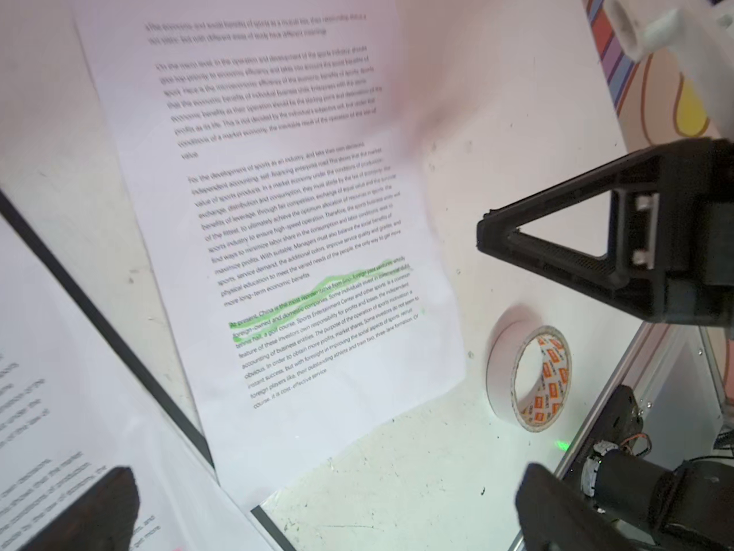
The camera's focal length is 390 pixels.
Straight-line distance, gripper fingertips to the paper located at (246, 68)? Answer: Approximately 222 millimetres.
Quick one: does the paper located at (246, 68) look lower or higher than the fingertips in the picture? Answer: Higher.
